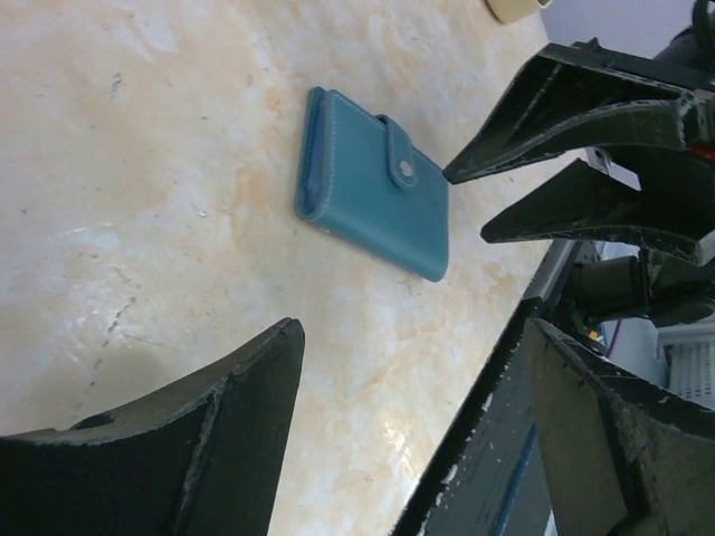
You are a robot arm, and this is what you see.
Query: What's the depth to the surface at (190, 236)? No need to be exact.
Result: 0.19m
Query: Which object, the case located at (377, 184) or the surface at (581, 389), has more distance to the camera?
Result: the case located at (377, 184)
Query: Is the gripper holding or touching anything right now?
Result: No, the jaws at the bottom edge of the view are open with nothing between them.
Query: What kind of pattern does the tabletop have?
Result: Mottled cream and tan, marble-like
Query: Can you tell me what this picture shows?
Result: A teal wallet-like item with a snap strap lies on a mottled cream tabletop, with black gripper jaws at the bottom and another set of dark pointed robot fingers reaching in from the right.
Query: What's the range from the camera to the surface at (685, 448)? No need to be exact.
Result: 0.06m
